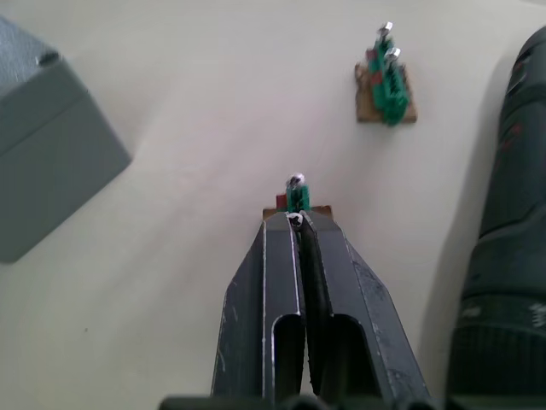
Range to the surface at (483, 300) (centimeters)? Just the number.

9.4

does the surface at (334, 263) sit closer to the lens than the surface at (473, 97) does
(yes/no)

yes

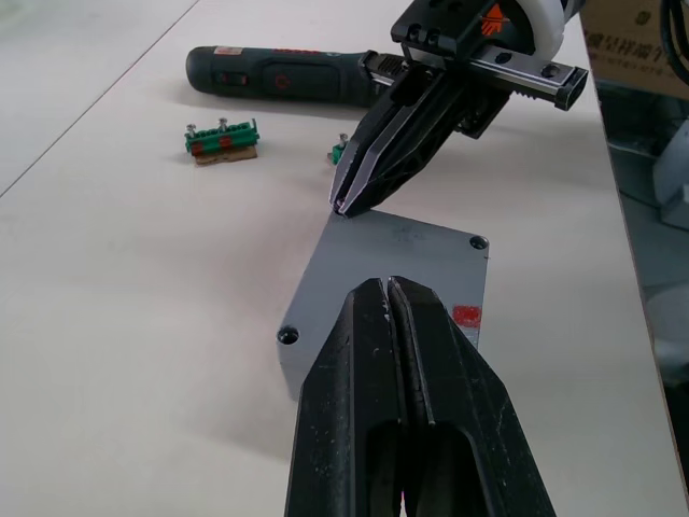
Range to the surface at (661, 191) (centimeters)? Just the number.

117.2

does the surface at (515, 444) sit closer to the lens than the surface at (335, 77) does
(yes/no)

yes

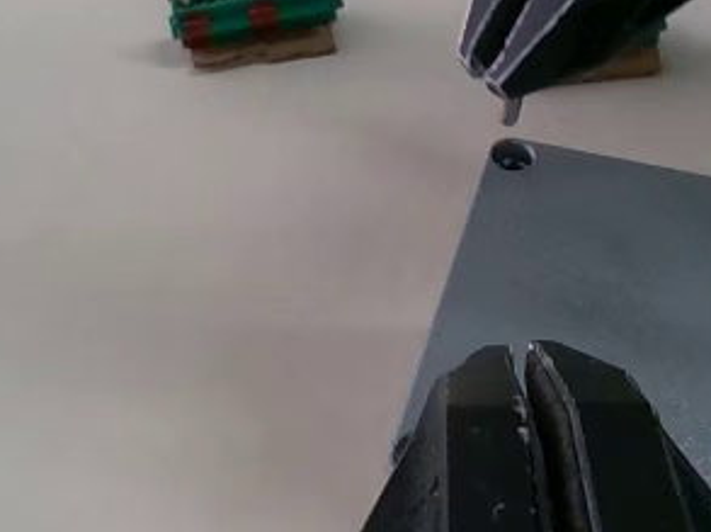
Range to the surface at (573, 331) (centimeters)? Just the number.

14.5

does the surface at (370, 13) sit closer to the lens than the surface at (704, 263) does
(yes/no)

no

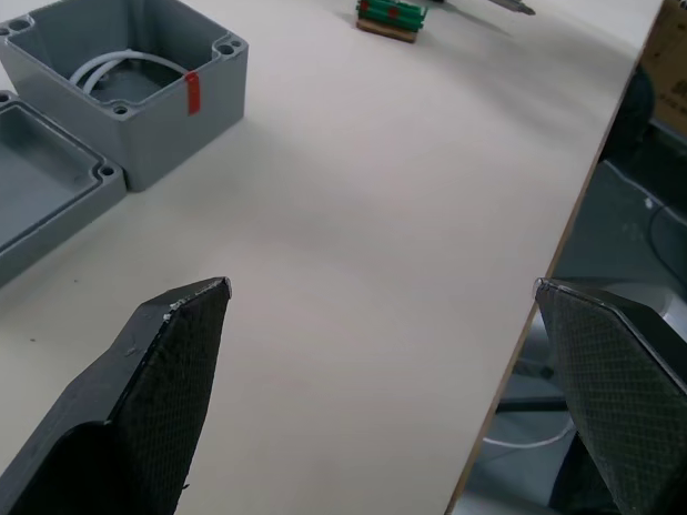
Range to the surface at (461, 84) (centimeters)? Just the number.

29.3

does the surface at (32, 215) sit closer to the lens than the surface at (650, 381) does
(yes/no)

no

